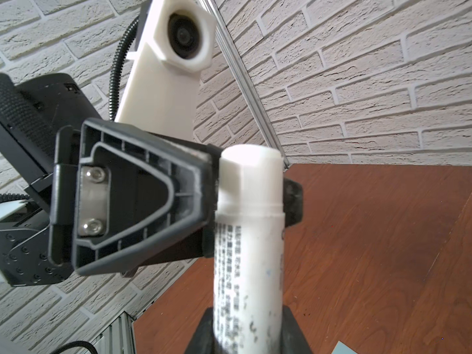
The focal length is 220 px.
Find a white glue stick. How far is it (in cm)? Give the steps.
Location: (249, 214)
Opposite edges: (214, 269), (282, 270)
Size in the image = sqrt((282 - 214)**2 + (270 - 269)**2) = 68 px
Actual size ~ 2.3 cm
Distance = focal length * actual size / size in the image = 220 * 2.3 / 68 = 7.4 cm
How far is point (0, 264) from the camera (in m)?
0.176
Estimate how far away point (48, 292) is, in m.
0.570
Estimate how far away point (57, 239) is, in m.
0.106
